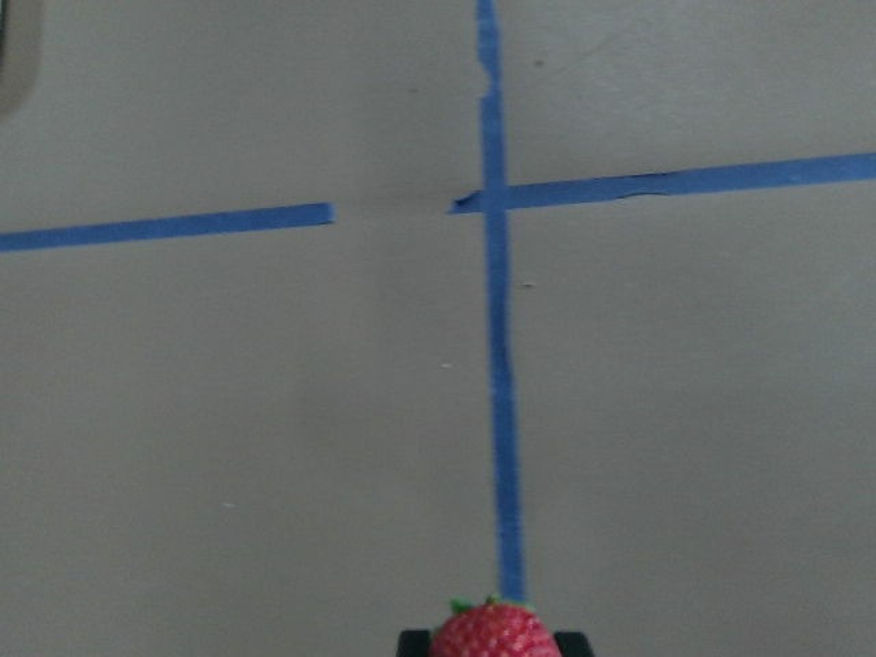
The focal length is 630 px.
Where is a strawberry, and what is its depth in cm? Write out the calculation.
Position in the image: (497, 628)
Edge pixels: (441, 627), (545, 627)
Apparent span = 545 − 441 = 104 px
Real span ≈ 2.3 cm
Distance from the camera = focal length × real span / apparent span = 630 × 2.3 / 104 = 13.9 cm
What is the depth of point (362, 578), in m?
0.256
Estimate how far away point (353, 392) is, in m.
0.267
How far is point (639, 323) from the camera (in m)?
0.245
